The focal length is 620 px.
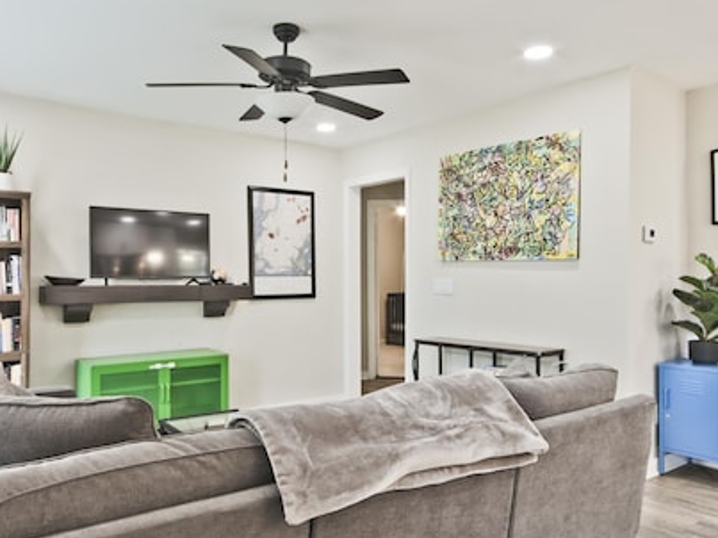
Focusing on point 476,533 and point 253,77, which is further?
point 253,77

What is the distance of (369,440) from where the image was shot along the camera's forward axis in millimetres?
1552

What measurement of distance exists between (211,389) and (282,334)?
0.97m

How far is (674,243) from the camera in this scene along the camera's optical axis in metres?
4.03

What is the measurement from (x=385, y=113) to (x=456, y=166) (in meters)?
0.67

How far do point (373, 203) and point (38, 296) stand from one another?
364 centimetres

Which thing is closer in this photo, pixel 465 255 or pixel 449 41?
pixel 449 41

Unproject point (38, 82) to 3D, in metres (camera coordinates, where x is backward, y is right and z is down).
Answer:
(-3.95, -2.05, -1.19)

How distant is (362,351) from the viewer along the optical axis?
276 inches

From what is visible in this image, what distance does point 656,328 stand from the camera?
12.7 feet

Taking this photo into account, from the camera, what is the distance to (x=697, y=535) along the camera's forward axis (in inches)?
116

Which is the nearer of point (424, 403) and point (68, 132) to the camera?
point (424, 403)

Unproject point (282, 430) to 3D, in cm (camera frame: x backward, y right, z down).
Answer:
(-147, -18, 38)

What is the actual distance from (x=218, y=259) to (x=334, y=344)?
4.66ft

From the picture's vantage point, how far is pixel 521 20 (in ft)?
9.89

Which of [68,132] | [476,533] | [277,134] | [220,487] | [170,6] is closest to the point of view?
[220,487]

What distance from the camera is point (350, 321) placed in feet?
19.5

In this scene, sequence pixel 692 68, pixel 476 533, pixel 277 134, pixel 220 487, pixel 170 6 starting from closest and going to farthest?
pixel 220 487 → pixel 476 533 → pixel 170 6 → pixel 692 68 → pixel 277 134

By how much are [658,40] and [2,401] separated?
3.37 meters

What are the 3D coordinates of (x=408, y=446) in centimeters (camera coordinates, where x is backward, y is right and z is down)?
(-160, 13, 46)

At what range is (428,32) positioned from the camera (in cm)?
315

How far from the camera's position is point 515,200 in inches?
169

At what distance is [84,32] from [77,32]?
1.4 inches
